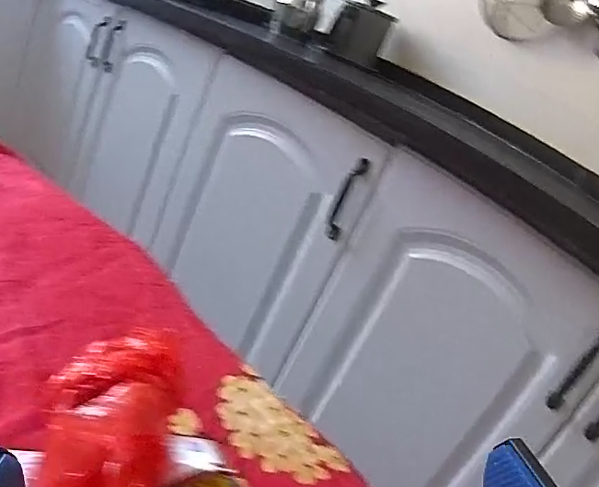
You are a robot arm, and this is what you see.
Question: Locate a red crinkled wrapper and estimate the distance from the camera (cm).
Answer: (115, 451), 18.2 cm

